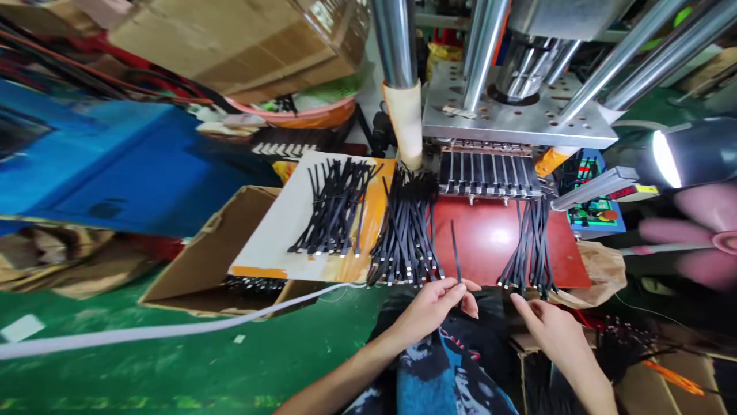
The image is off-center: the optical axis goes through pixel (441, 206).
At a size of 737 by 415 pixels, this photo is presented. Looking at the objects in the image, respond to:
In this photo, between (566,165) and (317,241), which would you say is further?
(566,165)

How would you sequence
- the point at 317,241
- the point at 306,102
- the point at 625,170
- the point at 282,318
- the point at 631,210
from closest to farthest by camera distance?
the point at 625,170 < the point at 317,241 < the point at 306,102 < the point at 282,318 < the point at 631,210

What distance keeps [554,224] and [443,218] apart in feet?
0.925

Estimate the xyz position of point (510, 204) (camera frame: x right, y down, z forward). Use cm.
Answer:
(17.5, -0.8, 45.6)

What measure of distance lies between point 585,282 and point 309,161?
74.1cm

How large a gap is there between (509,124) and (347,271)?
17.94 inches

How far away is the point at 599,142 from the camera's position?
10.06 inches

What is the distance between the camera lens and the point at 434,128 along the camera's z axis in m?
0.243

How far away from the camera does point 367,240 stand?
1.227ft

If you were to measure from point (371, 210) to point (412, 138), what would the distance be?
0.737ft

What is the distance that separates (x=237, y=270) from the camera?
0.334 m

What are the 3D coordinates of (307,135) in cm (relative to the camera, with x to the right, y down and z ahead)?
(-40.3, -28.3, 53.9)

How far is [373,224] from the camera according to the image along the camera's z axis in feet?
1.295

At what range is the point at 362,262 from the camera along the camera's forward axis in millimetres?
351

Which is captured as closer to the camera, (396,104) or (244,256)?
(396,104)

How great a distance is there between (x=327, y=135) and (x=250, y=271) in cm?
50.6

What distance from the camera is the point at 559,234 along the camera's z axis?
440 mm

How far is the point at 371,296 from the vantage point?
3.445ft

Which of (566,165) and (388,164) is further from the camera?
(566,165)

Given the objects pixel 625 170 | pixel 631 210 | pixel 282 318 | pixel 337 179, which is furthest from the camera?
pixel 631 210

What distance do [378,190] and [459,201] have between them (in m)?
0.201

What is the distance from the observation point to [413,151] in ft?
1.378

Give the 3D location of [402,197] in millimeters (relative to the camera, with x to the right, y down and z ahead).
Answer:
(-93, -31, 431)
